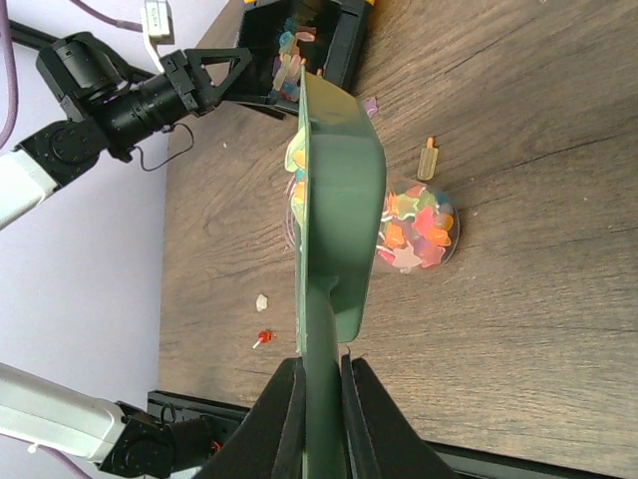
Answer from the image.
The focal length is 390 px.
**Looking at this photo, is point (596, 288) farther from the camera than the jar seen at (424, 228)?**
No

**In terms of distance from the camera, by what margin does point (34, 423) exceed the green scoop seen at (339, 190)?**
Roughly 0.306 metres

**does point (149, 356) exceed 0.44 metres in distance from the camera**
Yes

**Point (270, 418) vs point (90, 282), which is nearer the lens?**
Point (270, 418)

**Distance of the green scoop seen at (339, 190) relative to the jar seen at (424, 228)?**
Roughly 0.204 metres

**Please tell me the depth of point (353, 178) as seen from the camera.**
Roughly 0.108 metres

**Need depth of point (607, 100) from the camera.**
Roughly 0.240 metres

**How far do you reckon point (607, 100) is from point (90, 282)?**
Roughly 0.849 metres

